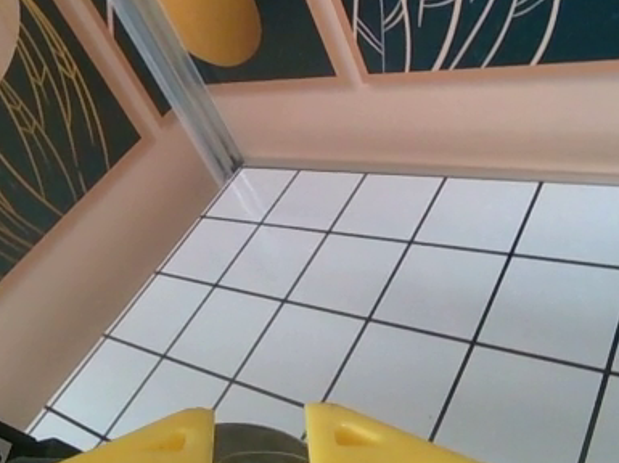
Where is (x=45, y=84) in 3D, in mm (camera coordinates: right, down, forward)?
(-306, -171, 706)

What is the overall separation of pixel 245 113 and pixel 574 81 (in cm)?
42.4

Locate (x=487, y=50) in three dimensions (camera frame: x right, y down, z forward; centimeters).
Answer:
(16.8, -17.1, 61.2)

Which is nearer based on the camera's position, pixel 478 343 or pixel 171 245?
pixel 478 343

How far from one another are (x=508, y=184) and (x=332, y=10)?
0.255 meters

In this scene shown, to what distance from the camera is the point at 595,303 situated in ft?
1.736

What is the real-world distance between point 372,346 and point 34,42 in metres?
0.498

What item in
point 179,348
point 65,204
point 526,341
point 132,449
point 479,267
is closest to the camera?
point 132,449

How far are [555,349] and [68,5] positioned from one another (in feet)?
2.056

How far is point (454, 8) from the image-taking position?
0.595 meters

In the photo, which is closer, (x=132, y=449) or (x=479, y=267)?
(x=132, y=449)

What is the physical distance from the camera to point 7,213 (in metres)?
0.685

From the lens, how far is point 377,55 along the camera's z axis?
677 millimetres

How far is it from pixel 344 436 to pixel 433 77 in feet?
2.043

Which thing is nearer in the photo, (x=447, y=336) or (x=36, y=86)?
(x=447, y=336)

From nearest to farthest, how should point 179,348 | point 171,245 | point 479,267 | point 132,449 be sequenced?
point 132,449, point 479,267, point 179,348, point 171,245

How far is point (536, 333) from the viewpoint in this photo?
0.528 meters

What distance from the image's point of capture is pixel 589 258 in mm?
562

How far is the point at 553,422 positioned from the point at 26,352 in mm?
554

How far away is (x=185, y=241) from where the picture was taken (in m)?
0.803

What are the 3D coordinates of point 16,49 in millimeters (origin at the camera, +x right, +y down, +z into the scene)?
(-327, -204, 672)

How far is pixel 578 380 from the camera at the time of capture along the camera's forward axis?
48.8 cm

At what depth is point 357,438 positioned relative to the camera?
82mm
